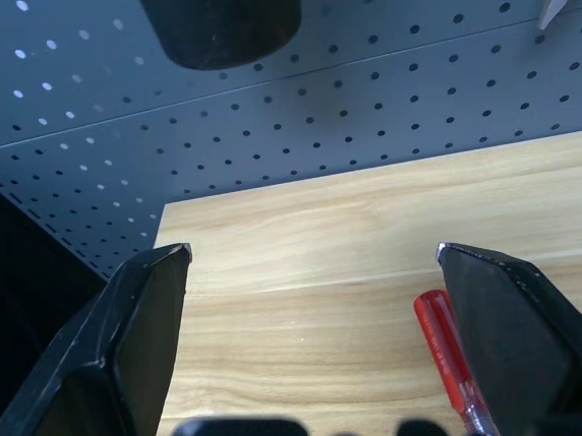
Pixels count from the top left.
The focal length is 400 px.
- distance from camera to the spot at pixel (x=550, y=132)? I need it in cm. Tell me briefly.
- The z-distance from the camera to the spot at pixel (x=550, y=132) is 28.4 cm.
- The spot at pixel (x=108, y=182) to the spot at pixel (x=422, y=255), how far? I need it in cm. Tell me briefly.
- The spot at pixel (x=108, y=182) and the spot at pixel (x=422, y=255) are 27.3 cm apart.
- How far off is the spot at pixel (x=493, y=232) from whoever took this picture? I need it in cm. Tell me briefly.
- The distance from the camera to the spot at pixel (x=493, y=232) is 25.4 cm.
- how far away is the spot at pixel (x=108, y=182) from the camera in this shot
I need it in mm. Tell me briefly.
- Looking through the camera, the spot at pixel (x=108, y=182) is about 356 mm away.
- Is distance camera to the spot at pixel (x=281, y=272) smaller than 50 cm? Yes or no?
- Yes.
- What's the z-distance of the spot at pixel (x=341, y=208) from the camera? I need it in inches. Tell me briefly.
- In camera coordinates, the spot at pixel (x=341, y=208) has a depth of 11.9 in.
